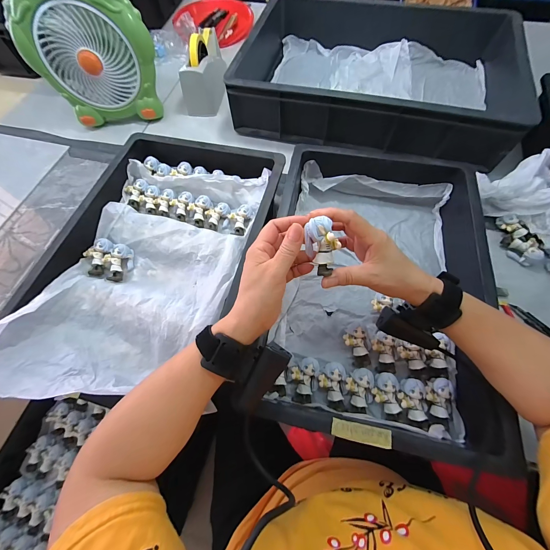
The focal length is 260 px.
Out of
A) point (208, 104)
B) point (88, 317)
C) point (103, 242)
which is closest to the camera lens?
point (88, 317)

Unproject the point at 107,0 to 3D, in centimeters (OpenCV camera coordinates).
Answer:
(-32.8, -53.8, 49.6)

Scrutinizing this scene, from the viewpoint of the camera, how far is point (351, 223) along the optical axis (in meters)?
0.280

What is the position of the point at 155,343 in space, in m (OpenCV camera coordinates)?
(-0.173, 0.099, 0.370)

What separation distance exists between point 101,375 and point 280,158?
0.439m

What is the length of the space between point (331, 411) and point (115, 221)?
0.475 metres

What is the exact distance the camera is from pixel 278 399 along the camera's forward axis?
0.356 m

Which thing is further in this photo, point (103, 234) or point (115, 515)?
point (103, 234)

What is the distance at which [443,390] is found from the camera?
13.86 inches

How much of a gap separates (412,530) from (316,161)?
517mm

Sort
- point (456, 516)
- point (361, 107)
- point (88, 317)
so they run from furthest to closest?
1. point (361, 107)
2. point (88, 317)
3. point (456, 516)

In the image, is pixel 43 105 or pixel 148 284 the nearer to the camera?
pixel 148 284

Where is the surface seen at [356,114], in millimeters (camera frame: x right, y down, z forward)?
(166, -328, 522)

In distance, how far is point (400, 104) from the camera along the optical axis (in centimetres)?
47.8

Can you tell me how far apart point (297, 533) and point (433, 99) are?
89.4cm

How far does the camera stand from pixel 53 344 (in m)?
0.363

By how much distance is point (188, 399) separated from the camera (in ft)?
0.853

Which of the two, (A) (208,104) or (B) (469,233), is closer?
(B) (469,233)

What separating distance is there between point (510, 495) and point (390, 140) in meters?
0.577

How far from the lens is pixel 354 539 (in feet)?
0.808

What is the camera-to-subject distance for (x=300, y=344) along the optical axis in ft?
1.341

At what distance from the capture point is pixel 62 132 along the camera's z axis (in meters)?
0.707

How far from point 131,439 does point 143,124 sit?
29.78 inches
